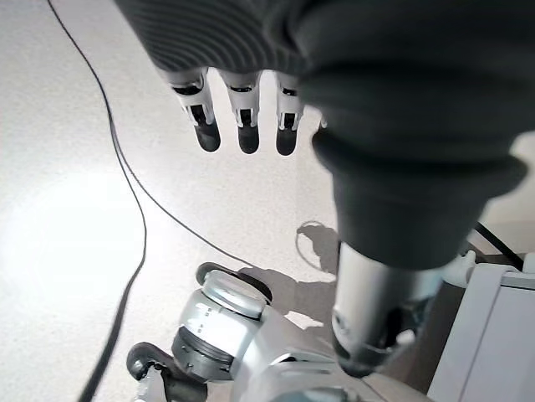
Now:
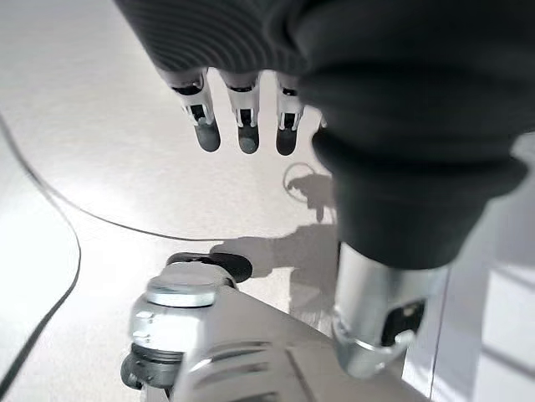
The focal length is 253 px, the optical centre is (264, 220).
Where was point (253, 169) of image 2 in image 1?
[297, 209]
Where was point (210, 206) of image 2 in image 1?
[249, 230]
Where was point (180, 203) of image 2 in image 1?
[224, 220]
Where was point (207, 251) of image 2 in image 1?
[236, 270]
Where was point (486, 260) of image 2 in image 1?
[513, 366]
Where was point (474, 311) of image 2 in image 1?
out of view
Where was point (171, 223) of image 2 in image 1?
[212, 235]
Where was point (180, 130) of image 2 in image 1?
[245, 158]
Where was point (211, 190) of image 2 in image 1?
[255, 216]
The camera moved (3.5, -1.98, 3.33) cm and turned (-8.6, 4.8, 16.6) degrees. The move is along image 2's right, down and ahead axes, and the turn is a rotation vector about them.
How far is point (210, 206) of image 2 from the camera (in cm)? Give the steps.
Match in image 1: (249, 230)
Lens distortion: small
Corrected for the turn = (249, 230) rotated by (8.6, -4.8, -16.6) degrees = (226, 199)
Disparity in x = 226 - 210 = 16 px
Pixels from centre = 226 - 264 = -38 px
Depth = (focal length × move right - pixels from centre × move ahead) / disparity = (253 × 3.5 - (-38) × 3.33) / 16 = (885.5 - (-126.54)) / 16 = 1012.04 / 16 = 63.3 cm
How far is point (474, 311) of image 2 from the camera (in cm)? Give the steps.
Match in image 1: out of view, so can't triangulate
Estimated depth ≈ 49.6 cm
